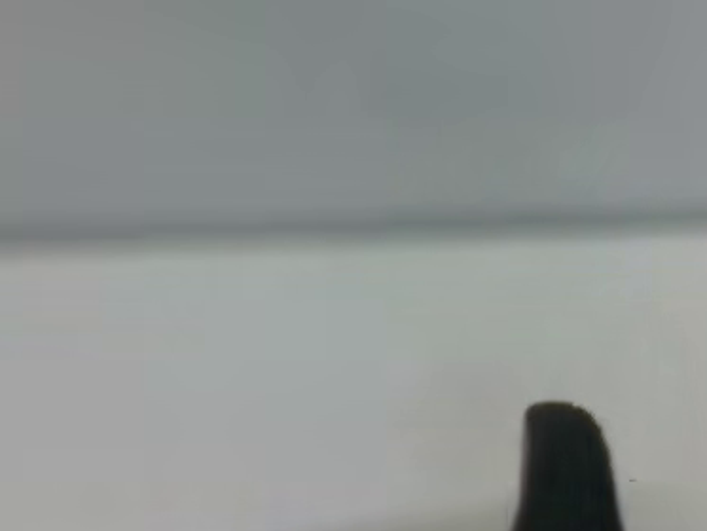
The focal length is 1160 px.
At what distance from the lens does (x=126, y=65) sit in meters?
0.444

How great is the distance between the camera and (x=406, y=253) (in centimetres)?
55.1

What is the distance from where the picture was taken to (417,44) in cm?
46.1

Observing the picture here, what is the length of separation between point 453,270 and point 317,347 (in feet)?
0.270

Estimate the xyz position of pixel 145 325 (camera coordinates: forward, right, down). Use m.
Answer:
(0.491, -0.087, 0.025)

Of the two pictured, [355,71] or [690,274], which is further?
[690,274]

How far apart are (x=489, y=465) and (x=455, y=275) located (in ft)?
0.311

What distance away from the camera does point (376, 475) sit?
0.485 metres

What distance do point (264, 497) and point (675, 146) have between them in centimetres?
25.9

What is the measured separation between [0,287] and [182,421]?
9.2cm

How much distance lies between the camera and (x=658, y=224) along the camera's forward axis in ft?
2.000

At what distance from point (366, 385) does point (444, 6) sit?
0.169 metres

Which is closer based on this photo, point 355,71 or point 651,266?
point 355,71

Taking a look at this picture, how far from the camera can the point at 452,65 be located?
475 mm

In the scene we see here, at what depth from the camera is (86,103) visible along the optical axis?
459 millimetres

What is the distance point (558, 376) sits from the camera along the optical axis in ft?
1.760

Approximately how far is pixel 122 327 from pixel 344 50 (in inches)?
5.78

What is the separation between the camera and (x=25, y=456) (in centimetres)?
44.7

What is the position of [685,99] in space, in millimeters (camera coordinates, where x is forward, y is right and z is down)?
(524, 151, -76)

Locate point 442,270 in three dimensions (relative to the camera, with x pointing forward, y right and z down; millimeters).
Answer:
(550, 42, 2)
